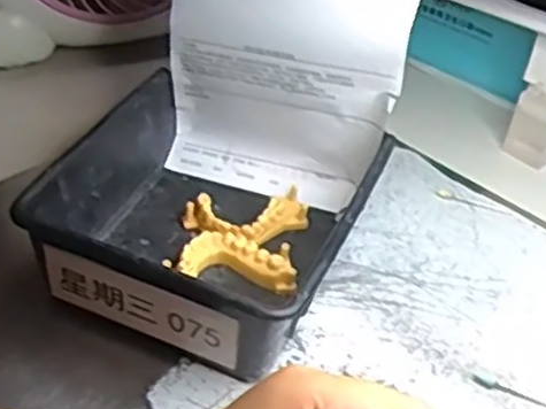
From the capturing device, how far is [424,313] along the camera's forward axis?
0.478 meters

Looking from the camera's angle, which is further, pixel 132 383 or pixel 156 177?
pixel 156 177

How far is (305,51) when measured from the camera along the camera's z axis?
19.14 inches

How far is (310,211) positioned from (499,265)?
122 millimetres

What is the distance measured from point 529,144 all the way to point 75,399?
380 millimetres

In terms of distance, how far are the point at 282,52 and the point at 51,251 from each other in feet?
0.604

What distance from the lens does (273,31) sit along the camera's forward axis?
0.488 metres

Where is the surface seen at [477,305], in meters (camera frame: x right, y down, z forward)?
(0.121, 0.060, 0.488)

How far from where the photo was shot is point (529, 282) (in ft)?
1.656

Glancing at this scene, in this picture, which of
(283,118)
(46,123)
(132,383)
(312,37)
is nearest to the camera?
(132,383)

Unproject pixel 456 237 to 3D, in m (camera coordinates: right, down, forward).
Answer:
(0.119, 0.021, 0.535)

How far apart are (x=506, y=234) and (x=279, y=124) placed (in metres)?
0.165

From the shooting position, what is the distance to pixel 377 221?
1.763 ft

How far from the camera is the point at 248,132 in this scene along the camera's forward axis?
54.9cm

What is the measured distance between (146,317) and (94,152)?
113 millimetres

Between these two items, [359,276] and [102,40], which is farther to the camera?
[102,40]

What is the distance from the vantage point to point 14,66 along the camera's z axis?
2.108 feet

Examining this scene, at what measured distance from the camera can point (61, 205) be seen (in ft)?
1.453

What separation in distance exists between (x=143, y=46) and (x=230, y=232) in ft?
0.896

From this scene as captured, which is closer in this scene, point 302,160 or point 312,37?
point 312,37

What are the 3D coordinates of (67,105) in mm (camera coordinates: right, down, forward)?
(-174, -84, 671)

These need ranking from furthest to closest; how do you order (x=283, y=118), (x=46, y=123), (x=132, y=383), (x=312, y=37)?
(x=46, y=123) > (x=283, y=118) > (x=312, y=37) > (x=132, y=383)

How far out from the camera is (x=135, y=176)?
51.9 centimetres
